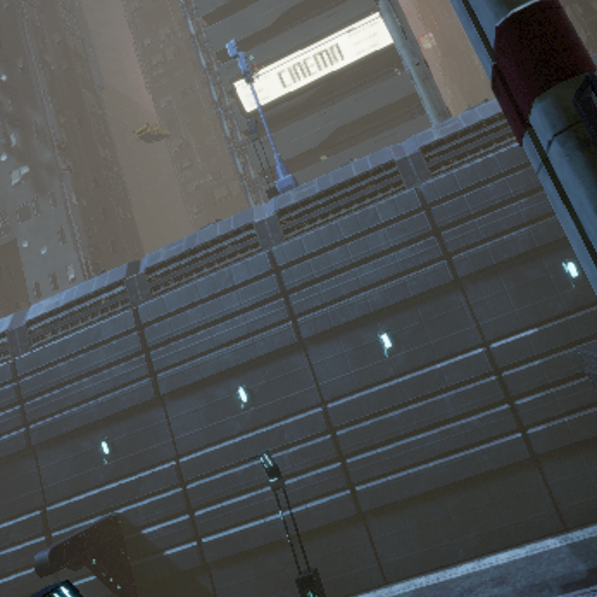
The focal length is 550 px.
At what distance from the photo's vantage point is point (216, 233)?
2224 centimetres

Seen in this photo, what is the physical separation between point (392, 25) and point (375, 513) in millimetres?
19244

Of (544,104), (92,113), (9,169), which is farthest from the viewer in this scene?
(92,113)

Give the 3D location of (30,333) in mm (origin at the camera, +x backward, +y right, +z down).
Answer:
(-24617, -11364, 1288)

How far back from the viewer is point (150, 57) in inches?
2694

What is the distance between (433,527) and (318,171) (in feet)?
67.0

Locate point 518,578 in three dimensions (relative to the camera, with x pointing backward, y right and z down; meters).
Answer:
(-16.28, 6.14, 7.58)

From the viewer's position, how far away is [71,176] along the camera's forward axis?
43.1 meters

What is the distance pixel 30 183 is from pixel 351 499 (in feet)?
115

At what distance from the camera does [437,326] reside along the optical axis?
754 inches

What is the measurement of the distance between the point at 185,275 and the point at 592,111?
1850cm

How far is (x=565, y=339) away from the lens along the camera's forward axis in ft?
58.2

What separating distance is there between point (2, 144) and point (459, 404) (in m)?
40.6

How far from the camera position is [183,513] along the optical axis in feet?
71.4

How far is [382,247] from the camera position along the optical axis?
64.2 feet

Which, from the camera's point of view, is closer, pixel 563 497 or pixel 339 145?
pixel 563 497

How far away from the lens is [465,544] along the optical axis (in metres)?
18.8

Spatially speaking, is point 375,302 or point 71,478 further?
point 71,478

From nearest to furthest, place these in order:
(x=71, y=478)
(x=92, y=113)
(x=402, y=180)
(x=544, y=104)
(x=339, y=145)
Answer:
(x=544, y=104), (x=402, y=180), (x=71, y=478), (x=339, y=145), (x=92, y=113)

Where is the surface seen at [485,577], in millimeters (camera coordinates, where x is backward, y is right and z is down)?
(-17184, 5515, 7925)

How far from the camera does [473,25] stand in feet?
25.3

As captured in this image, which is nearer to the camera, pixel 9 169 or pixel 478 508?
pixel 478 508

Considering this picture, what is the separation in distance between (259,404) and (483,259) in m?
9.56
